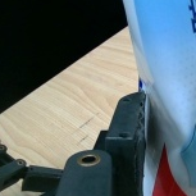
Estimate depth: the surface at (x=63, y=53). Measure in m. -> Approx. 1.587m.
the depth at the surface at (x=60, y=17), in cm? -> Approx. 150.7cm.
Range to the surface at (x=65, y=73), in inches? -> Approx. 18.6in.
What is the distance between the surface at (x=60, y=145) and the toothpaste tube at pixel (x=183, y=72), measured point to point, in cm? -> Approx. 26.7cm.
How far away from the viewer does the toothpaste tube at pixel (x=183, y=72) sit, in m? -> Approx. 0.077m.
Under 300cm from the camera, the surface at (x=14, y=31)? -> Yes.
